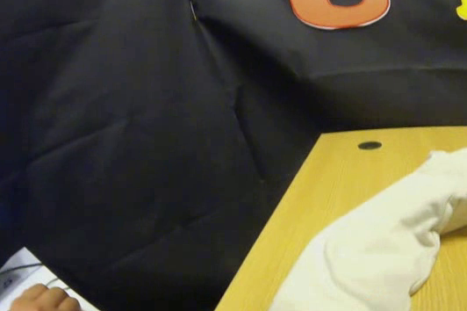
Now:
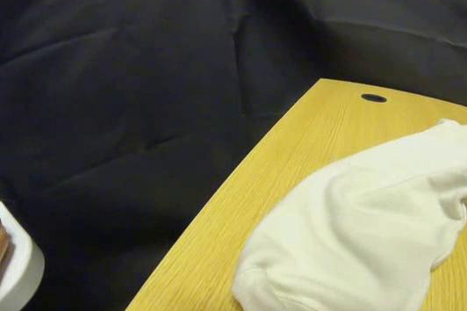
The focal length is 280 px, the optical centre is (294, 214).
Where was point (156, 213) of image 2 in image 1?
[204, 280]
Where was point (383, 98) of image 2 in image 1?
[378, 143]
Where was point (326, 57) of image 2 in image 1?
[322, 112]
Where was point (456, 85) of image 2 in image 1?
[445, 108]
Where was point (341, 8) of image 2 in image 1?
[319, 62]
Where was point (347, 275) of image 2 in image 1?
out of view
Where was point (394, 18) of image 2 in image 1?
[369, 60]
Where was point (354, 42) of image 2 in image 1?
[341, 93]
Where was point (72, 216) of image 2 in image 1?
[127, 290]
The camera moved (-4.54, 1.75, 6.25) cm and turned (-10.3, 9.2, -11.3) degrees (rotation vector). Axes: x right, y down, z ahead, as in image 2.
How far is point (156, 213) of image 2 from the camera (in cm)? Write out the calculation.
In image 1: (204, 280)
Lens distortion: too large to triangulate
Estimated depth ≈ 69.7 cm
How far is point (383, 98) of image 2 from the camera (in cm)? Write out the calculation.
In image 1: (378, 143)
Lens distortion: too large to triangulate
Estimated depth ≈ 51.2 cm
